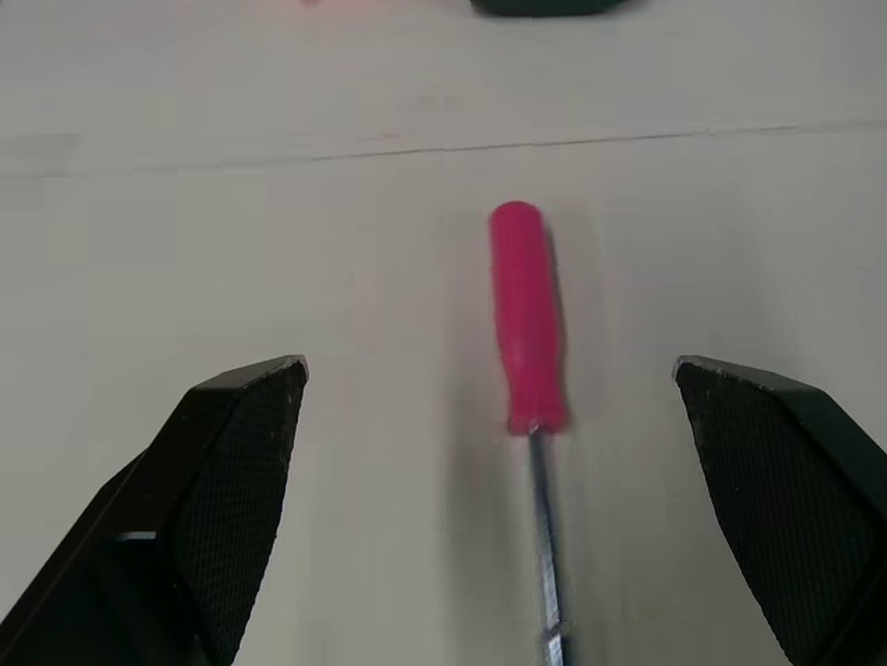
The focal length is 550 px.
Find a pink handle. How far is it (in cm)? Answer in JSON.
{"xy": [528, 329], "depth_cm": 18.9}
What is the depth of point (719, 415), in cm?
8.6
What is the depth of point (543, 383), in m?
0.181
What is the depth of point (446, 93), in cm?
27.9
